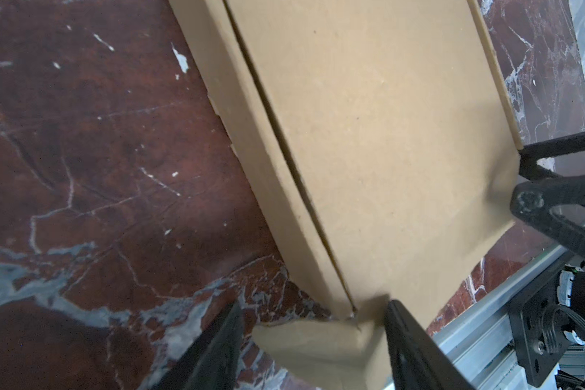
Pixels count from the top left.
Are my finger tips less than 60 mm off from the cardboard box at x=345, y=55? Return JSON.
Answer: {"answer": false}
